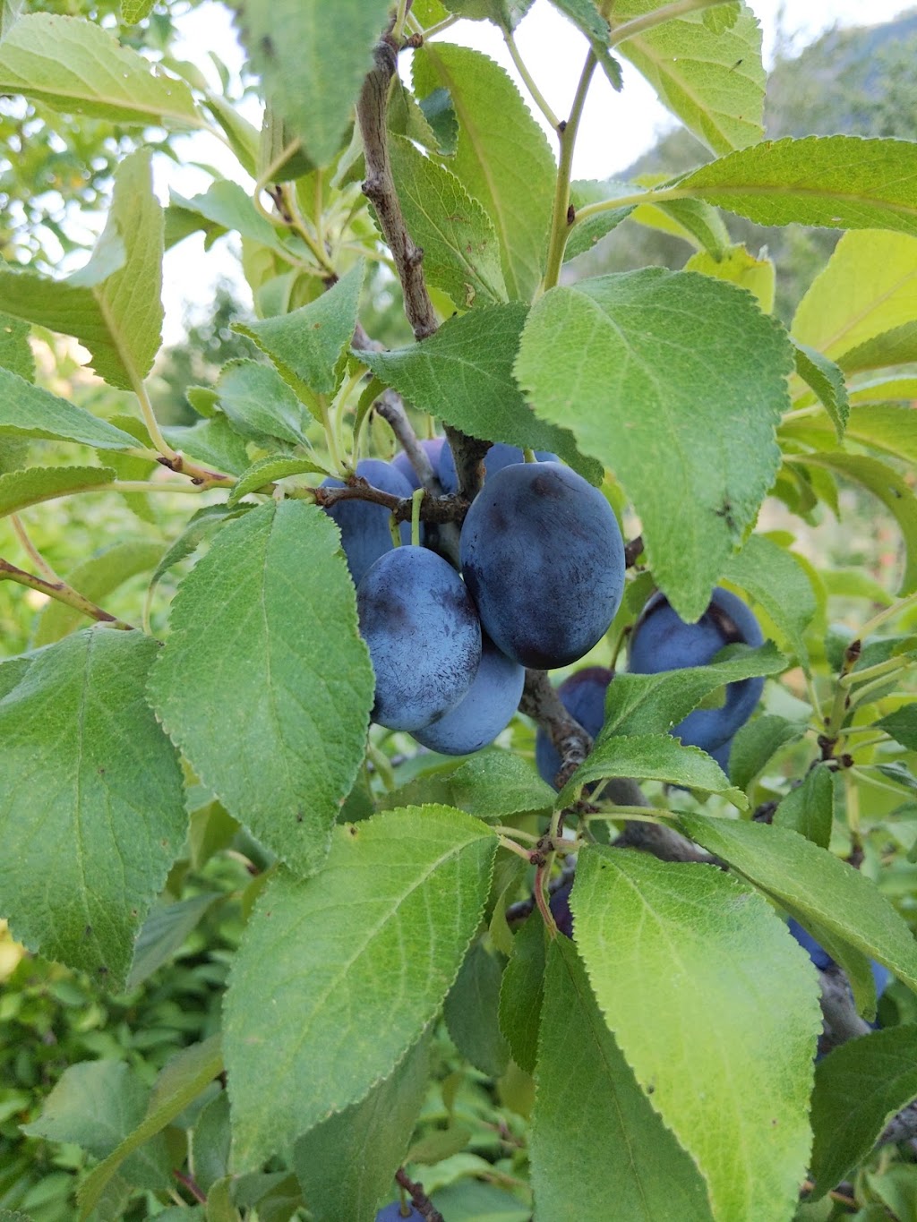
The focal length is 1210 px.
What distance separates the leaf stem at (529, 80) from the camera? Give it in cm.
around 25.0 cm

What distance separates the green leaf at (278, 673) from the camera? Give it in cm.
around 22.3 cm

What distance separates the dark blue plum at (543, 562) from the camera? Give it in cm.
around 25.7 cm

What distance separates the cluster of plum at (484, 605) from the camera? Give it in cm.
around 26.6 cm

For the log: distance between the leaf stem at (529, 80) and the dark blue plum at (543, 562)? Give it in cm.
around 9.9 cm

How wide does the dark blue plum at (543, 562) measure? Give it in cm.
around 3.4 cm

